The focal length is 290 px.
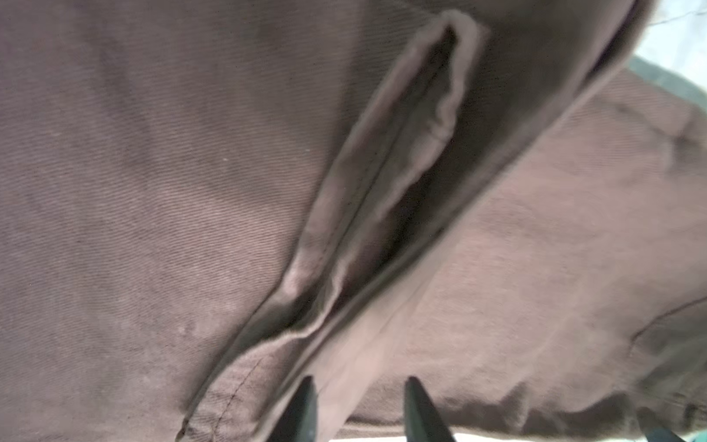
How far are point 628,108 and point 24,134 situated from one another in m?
0.268

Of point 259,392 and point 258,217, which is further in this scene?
point 259,392

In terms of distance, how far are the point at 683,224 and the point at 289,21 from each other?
0.280 m

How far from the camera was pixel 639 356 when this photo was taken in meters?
0.274

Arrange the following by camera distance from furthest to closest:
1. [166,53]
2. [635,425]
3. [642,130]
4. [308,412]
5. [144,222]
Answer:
[635,425]
[642,130]
[144,222]
[166,53]
[308,412]

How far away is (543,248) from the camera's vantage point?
0.179 meters

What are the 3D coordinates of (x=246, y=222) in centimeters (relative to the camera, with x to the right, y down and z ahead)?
(-4.9, 0.1, 13.4)

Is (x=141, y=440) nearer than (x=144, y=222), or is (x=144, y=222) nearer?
(x=144, y=222)

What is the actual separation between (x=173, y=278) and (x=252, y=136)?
0.073 meters

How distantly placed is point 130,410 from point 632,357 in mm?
404

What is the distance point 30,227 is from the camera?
11.5 centimetres

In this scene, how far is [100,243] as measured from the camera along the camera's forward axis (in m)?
0.123

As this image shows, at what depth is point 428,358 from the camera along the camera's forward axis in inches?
7.84

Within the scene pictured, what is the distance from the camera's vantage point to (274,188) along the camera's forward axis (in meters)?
0.131

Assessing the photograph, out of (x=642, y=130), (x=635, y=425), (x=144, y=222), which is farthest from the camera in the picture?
(x=635, y=425)

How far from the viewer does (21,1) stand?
90mm

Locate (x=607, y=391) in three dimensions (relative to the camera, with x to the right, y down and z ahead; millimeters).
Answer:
(255, 160, 287)

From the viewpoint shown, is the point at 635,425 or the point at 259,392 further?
the point at 635,425

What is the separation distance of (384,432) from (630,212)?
216 millimetres

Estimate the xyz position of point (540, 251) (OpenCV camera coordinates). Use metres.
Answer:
(0.116, 0.018, 0.180)

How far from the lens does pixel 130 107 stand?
0.351 ft

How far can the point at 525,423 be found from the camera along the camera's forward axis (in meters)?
0.244

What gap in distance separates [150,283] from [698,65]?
29.9 centimetres
